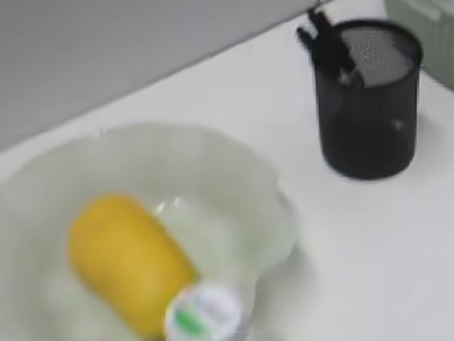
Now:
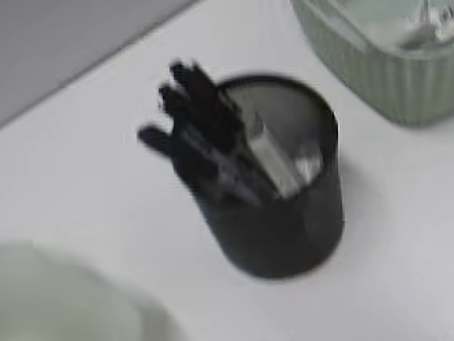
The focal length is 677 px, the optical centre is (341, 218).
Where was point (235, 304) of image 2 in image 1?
[332, 194]
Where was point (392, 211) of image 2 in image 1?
[451, 144]
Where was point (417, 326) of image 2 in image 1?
out of view
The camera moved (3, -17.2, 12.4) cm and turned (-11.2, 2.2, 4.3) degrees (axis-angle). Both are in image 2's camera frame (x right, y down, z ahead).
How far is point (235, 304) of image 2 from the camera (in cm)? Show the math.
Match in image 1: (332, 194)
Lens distortion: small
Corrected for the turn = (332, 194) rotated by (11.2, -2.2, -4.3) degrees = (298, 61)
Shift in y = 61 - 304 = -243 px
Pixels from centre = 61 - 218 = -157 px
Depth = (focal length × move down - pixels from centre × move ahead) / shift = (677 × (-17.2) - (-157) × 12.4) / (-243) = (-11644.4 - (-1946.8)) / (-243) = -9697.6 / (-243) = 39.9 cm
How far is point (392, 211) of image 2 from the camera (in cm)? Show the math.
Match in image 1: (451, 144)
Lens distortion: small
Corrected for the turn = (451, 144) rotated by (11.2, -2.2, -4.3) degrees = (417, -1)
Shift in y = -1 - 211 = -212 px
Pixels from centre = -1 - 218 = -219 px
Depth = (focal length × move down - pixels from centre × move ahead) / shift = (677 × (-17.2) - (-219) × 12.4) / (-212) = (-11644.4 - (-2715.6)) / (-212) = -8928.8 / (-212) = 42.1 cm
